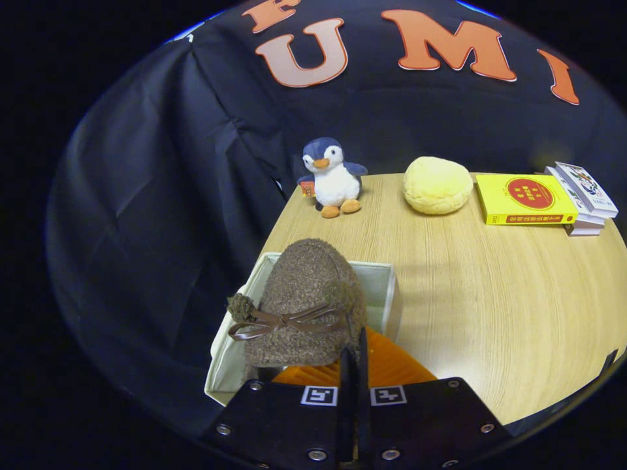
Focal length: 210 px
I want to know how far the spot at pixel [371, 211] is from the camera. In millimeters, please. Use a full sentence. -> The camera sees the spot at pixel [371, 211] at a depth of 536 mm.
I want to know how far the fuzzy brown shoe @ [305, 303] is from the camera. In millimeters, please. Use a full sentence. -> The camera sees the fuzzy brown shoe @ [305, 303] at a depth of 133 mm.
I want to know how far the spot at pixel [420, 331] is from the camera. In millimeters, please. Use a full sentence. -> The camera sees the spot at pixel [420, 331] at a depth of 295 mm.
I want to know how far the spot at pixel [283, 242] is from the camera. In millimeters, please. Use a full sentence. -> The camera sees the spot at pixel [283, 242] at a depth of 578 mm.
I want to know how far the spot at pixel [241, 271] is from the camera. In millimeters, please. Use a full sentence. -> The camera sees the spot at pixel [241, 271] at a depth of 1006 mm.
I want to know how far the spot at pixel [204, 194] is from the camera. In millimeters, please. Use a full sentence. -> The camera sees the spot at pixel [204, 194] at a depth of 818 mm.
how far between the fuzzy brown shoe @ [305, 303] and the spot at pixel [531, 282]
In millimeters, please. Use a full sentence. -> The estimated distance from the spot at pixel [531, 282] to the fuzzy brown shoe @ [305, 303] is 437 mm.
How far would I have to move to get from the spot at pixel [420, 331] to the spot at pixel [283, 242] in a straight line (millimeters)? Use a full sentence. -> The actual distance between the spot at pixel [420, 331] and the spot at pixel [283, 242] is close to 418 mm.
